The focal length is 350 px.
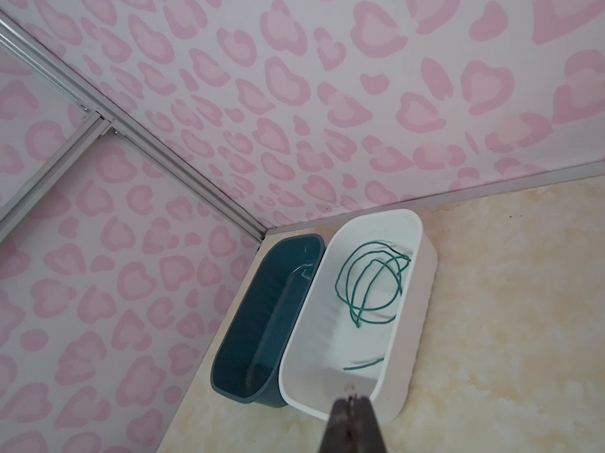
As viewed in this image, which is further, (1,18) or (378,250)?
(1,18)

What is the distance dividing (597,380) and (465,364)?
0.11 m

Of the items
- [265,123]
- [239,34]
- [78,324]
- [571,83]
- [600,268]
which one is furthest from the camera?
[78,324]

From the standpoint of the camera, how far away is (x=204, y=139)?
707 millimetres

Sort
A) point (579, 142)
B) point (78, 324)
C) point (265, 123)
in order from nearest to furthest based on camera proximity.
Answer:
point (579, 142) → point (265, 123) → point (78, 324)

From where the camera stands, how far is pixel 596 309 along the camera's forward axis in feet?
0.91

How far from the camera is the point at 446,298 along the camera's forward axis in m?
0.40

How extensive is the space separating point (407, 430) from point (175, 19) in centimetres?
56.1

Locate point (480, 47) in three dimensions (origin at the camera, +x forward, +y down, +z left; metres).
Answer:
(0.334, -0.174, -0.185)

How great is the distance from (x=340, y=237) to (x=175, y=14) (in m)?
0.36

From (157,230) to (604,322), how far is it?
77.6 centimetres

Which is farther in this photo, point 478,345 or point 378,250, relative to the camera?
point 378,250

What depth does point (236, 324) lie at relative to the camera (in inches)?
23.47

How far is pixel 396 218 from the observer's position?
1.482ft

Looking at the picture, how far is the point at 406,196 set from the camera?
22.37 inches

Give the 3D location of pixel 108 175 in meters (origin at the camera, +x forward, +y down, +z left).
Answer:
(0.755, -0.096, 0.377)

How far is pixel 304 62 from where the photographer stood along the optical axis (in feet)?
1.50

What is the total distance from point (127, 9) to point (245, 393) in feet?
1.80

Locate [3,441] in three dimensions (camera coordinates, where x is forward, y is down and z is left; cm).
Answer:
(63.6, 32.1, 46.9)

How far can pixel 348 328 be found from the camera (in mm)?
484

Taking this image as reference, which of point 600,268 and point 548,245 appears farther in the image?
point 548,245

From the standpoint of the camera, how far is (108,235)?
0.75 metres

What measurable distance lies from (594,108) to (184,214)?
0.77m
